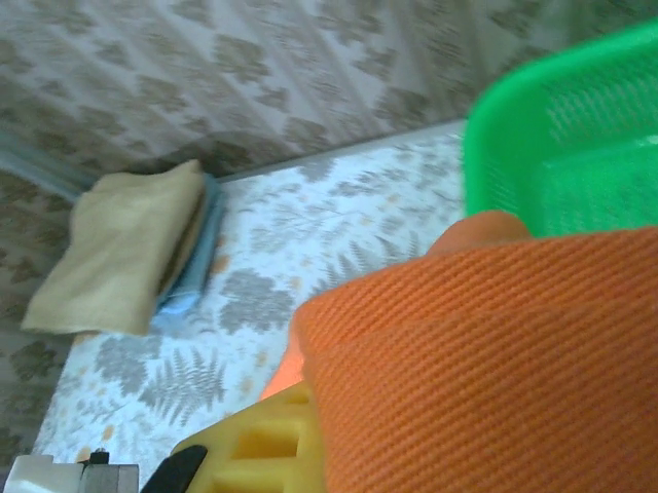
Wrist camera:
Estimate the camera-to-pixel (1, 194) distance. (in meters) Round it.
The depth is 0.68 m.
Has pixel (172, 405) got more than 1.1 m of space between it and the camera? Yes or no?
No
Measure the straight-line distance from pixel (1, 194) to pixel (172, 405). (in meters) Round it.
Looks like 0.49 m.
